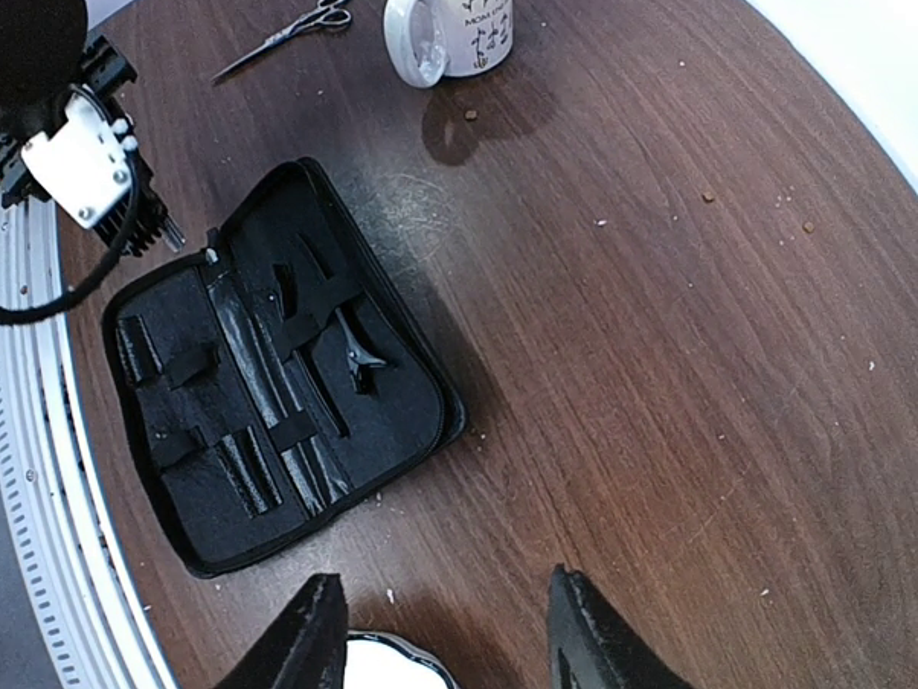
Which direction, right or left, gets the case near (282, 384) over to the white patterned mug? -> right
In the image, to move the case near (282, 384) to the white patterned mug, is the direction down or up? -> up
